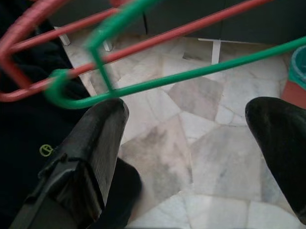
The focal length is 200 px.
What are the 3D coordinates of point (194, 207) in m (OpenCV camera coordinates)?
(0.147, 0.325, 0.698)

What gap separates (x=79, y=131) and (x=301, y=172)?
76mm

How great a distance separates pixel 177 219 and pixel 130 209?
0.164 meters

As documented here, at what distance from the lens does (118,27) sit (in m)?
0.094

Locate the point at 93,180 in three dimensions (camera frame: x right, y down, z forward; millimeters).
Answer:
(-20, 22, 67)

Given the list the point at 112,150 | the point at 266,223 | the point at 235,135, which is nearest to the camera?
the point at 112,150

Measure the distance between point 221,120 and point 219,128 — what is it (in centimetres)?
4.2

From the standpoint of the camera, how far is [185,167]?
792 mm

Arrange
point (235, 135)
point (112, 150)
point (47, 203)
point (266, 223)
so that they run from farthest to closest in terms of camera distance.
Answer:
point (235, 135), point (266, 223), point (112, 150), point (47, 203)

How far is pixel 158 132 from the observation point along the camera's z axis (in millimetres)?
909

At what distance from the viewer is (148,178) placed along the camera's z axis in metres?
0.787

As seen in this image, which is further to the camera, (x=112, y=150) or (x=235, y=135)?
(x=235, y=135)

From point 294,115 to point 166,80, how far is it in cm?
7.5

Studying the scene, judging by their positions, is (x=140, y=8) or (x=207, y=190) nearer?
(x=140, y=8)

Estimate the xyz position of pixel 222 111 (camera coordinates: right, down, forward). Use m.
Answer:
(0.326, -0.014, 0.922)

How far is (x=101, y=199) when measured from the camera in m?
0.071

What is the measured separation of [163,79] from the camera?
0.420 feet

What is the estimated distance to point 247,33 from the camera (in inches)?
33.14

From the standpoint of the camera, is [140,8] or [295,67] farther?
[295,67]

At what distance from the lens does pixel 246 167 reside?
755 mm

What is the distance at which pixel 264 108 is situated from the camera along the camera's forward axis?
87mm

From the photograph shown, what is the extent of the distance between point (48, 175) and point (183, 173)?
761mm

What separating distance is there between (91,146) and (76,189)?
0.015m
